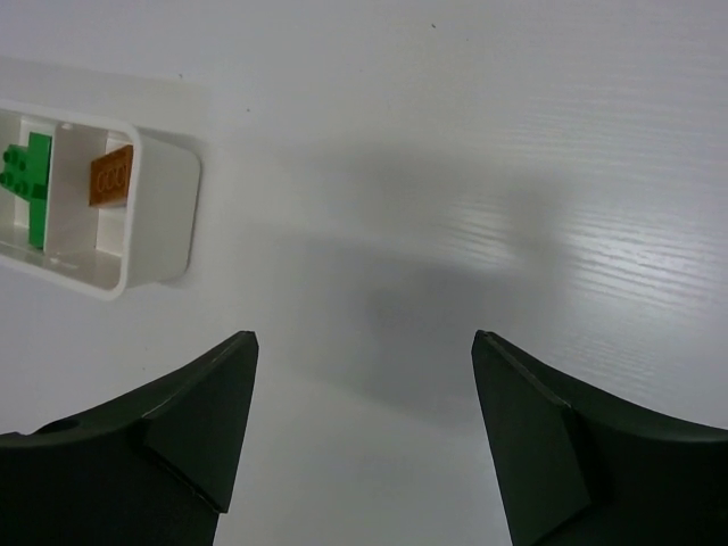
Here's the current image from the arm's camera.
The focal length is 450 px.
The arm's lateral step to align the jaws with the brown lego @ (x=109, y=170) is one hundred sixty-one millimetres to the left.
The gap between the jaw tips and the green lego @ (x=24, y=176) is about two hundred ninety-eight millimetres.
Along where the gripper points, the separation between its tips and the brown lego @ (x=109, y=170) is one hundred fifty-five millimetres.
